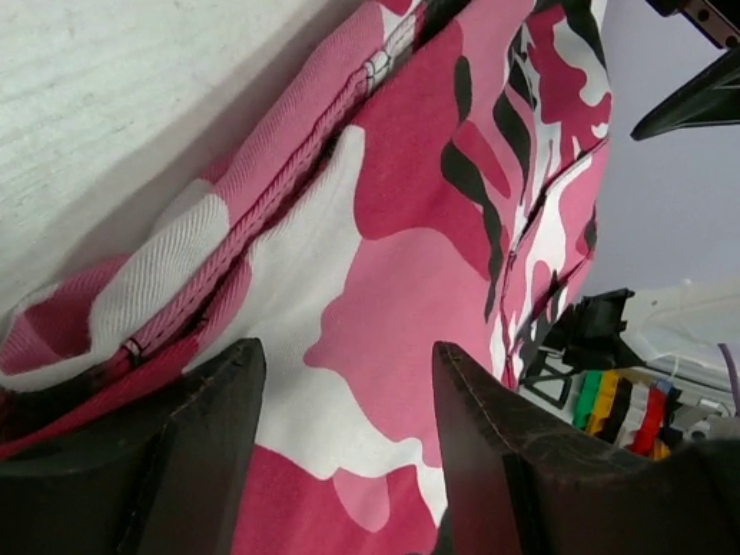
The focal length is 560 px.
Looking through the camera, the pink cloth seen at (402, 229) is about 18.1 cm away.
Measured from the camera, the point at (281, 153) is 12.9 cm away.
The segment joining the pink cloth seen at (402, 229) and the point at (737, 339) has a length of 51.4 cm.
